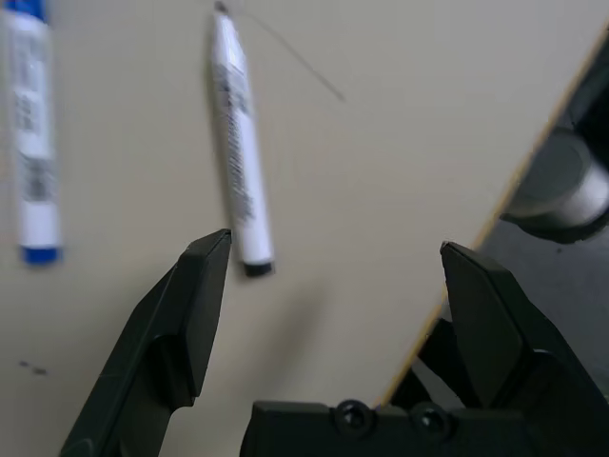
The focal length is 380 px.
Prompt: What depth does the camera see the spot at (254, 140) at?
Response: 17.2 cm

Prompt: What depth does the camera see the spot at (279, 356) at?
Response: 19.6 cm

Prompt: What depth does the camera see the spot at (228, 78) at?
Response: 16.4 cm

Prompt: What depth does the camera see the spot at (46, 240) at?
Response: 16.7 cm

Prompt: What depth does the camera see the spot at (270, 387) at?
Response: 19.9 cm

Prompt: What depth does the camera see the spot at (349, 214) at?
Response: 18.4 cm

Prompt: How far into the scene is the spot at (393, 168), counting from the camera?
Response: 18.2 cm

